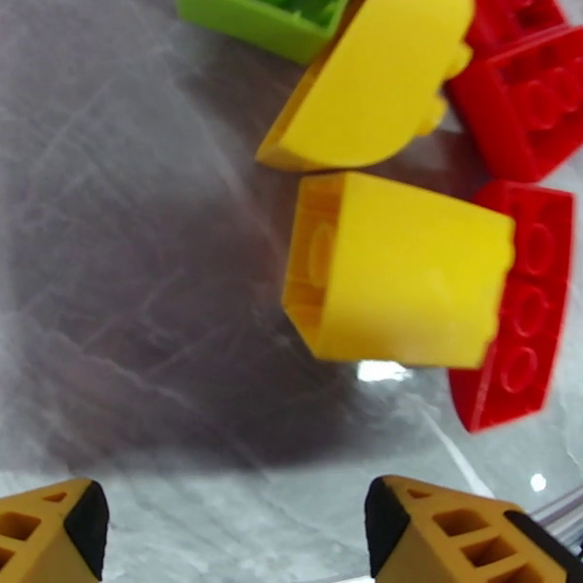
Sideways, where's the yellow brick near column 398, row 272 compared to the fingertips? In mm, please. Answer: 25 mm to the right.
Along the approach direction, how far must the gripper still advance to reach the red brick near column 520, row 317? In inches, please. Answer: 0.5 in.
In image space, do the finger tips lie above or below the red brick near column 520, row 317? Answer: Below.
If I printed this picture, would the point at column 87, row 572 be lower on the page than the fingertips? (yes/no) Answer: Yes.
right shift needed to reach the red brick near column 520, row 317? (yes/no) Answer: Yes.
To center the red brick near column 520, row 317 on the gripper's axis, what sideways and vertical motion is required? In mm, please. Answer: 69 mm to the right, 42 mm up.
